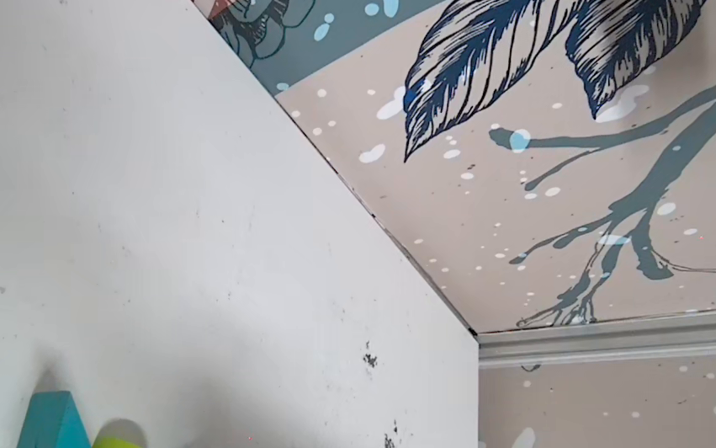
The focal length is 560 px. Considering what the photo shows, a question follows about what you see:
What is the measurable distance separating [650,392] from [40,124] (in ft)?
2.64

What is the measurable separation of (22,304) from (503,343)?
78.3cm

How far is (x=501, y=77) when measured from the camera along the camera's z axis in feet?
1.69

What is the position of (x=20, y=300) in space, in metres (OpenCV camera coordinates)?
(-0.157, 0.032, 0.239)

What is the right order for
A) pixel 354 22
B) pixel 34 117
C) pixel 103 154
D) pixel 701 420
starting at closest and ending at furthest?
pixel 34 117
pixel 103 154
pixel 354 22
pixel 701 420

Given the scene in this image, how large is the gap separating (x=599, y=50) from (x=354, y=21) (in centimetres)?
18.8

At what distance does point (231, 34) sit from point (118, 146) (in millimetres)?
181

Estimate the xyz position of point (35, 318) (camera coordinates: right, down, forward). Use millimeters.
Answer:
(-153, 41, 245)

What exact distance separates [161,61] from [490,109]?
0.30 meters

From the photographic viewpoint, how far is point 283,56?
48.7 centimetres

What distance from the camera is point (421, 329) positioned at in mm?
684

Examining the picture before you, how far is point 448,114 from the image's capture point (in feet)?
1.79

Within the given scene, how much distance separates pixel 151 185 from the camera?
13.05 inches

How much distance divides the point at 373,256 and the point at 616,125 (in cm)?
23.6

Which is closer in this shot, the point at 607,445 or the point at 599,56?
the point at 599,56

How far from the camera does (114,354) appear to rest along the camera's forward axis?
0.28 m

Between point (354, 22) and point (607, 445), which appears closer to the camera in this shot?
point (354, 22)

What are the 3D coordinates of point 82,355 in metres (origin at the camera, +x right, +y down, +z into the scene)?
(-0.140, 0.062, 0.263)

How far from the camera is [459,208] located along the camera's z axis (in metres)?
0.66

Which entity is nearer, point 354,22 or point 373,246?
point 354,22

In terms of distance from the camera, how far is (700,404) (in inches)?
30.56

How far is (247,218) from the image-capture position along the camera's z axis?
1.358ft

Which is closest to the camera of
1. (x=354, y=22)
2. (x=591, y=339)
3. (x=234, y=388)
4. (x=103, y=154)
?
(x=103, y=154)
